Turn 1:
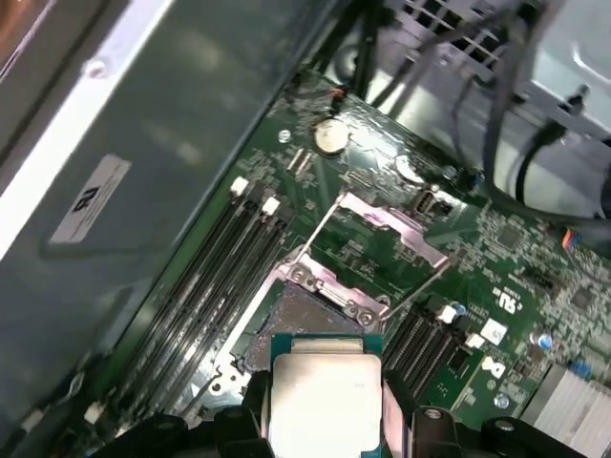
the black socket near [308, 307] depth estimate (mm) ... 220
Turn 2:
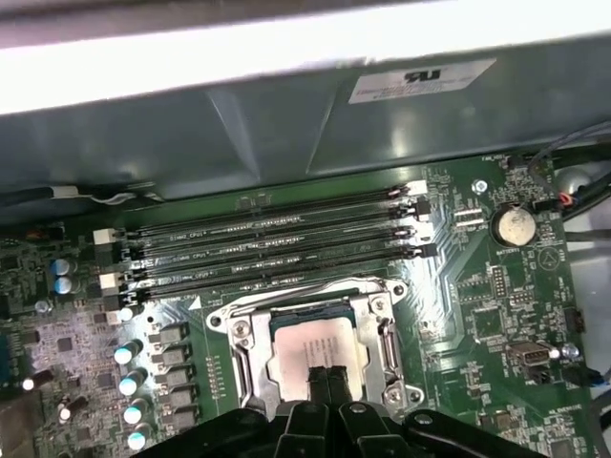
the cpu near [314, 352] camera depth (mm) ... 186
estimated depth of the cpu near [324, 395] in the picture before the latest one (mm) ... 147
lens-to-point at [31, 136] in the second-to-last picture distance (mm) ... 73
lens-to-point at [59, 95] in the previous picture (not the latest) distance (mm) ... 73
